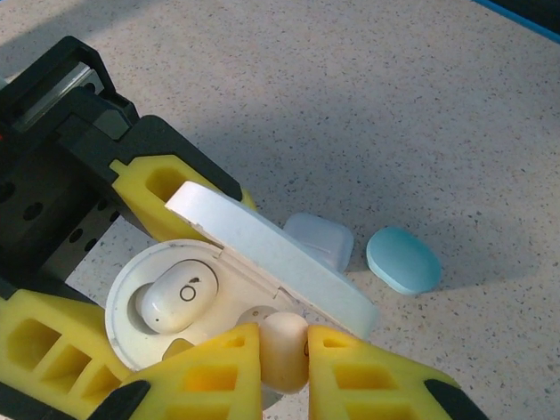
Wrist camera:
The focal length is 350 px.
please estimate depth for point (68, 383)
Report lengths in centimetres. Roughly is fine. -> The camera sees point (68, 383) at a depth of 9 cm.
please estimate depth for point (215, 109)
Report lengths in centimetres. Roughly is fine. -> The camera sees point (215, 109) at a depth of 37 cm.
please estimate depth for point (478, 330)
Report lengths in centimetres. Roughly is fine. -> The camera sees point (478, 330) at a depth of 27 cm.
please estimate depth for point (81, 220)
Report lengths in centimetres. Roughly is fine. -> The camera sees point (81, 220) at a depth of 13 cm.
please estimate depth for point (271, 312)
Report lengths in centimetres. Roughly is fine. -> The camera sees point (271, 312) at a depth of 10 cm.
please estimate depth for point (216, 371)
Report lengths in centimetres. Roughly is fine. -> The camera sees point (216, 371) at a depth of 7 cm.
